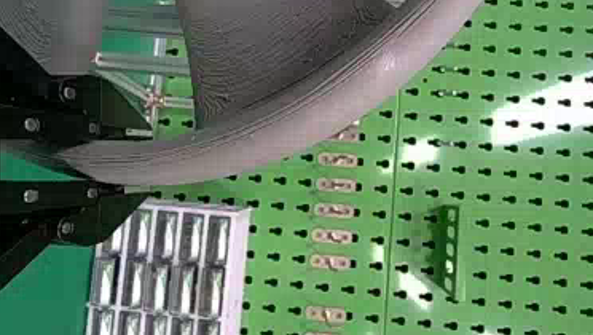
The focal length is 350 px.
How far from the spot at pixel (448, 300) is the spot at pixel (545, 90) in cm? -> 45.1 cm
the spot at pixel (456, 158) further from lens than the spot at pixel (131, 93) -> yes
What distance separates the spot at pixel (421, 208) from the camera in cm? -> 66.5 cm
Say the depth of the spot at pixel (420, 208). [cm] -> 66.5 cm
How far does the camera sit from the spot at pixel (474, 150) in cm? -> 67.1 cm
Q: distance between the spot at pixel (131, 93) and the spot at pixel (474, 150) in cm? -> 63.8 cm
